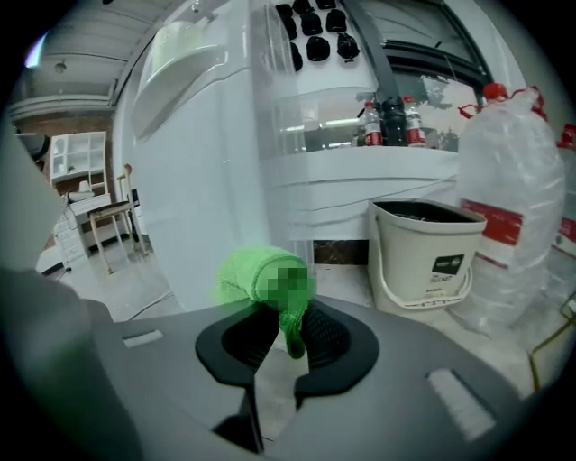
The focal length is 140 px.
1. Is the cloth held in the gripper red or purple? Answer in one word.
Green
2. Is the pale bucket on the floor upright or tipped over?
It is upright.
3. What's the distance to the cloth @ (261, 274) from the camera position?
8.4 centimeters
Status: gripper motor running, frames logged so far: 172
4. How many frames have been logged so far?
So far, 172 frames have been logged.
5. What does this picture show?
A wrist camera view of a dark gripper at a bright green cloth in a white room, with a bucket, large clear plastic bags, bottles on a ledge and dark caps on the wall.
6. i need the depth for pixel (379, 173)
32.3 centimeters
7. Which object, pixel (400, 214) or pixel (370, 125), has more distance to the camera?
pixel (370, 125)
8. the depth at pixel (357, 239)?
40.5 centimeters
